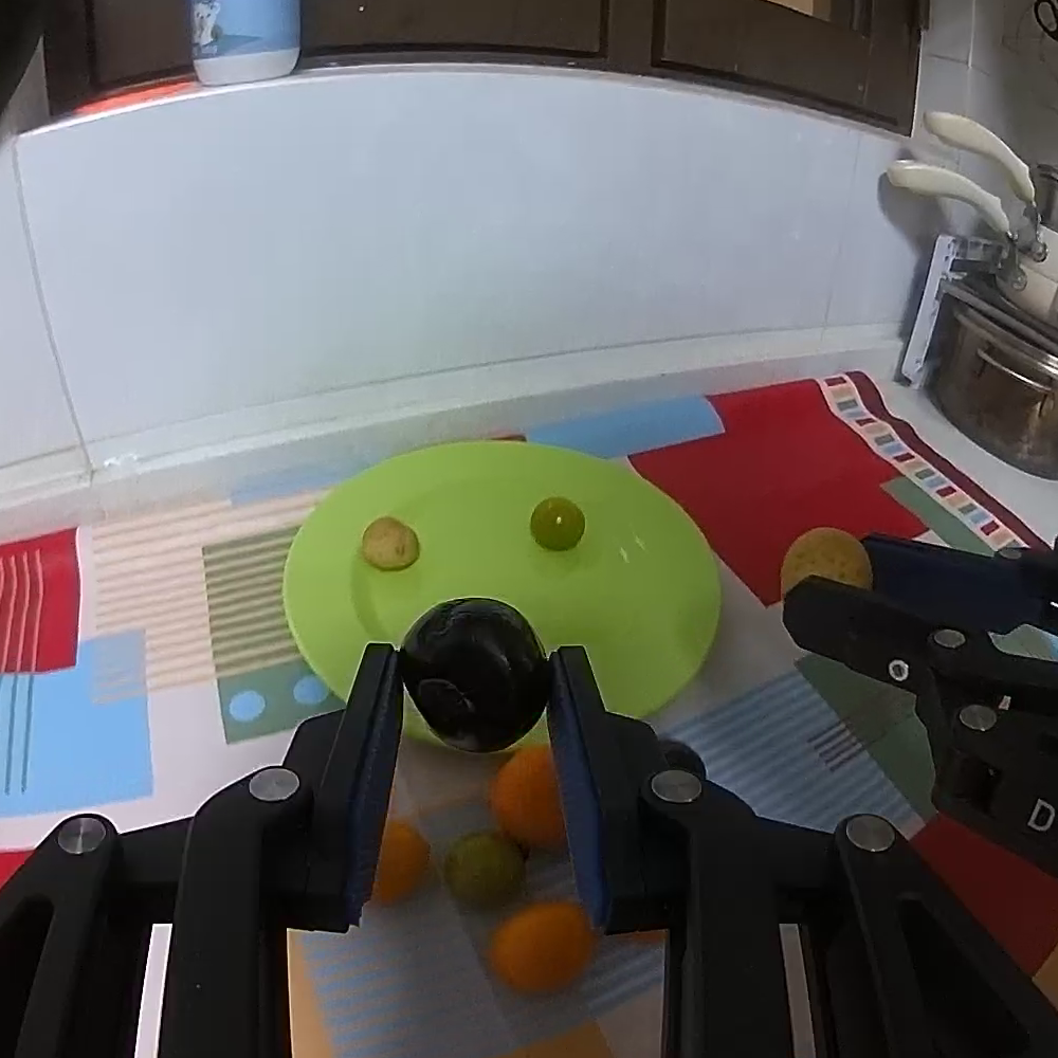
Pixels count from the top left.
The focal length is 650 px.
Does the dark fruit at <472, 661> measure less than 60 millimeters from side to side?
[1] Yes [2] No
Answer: [1]
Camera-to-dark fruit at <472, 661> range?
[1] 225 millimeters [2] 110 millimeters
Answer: [2]
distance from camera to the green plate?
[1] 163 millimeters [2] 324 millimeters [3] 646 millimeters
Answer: [2]
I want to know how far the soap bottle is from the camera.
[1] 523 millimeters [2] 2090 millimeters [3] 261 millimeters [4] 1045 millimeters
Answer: [3]
